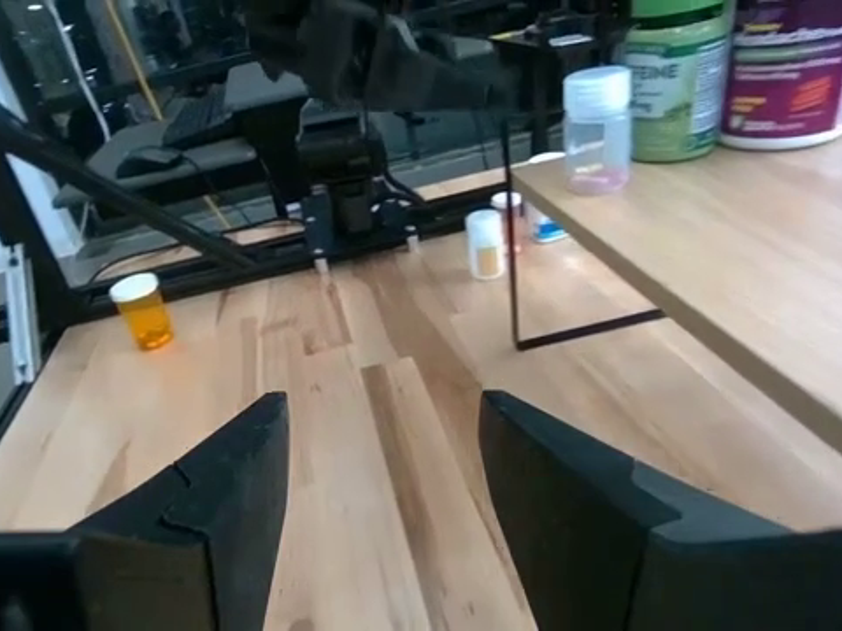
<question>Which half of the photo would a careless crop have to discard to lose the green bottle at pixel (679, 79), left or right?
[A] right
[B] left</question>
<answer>[A] right</answer>
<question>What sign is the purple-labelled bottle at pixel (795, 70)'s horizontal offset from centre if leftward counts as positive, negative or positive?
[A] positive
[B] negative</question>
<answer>[B] negative</answer>
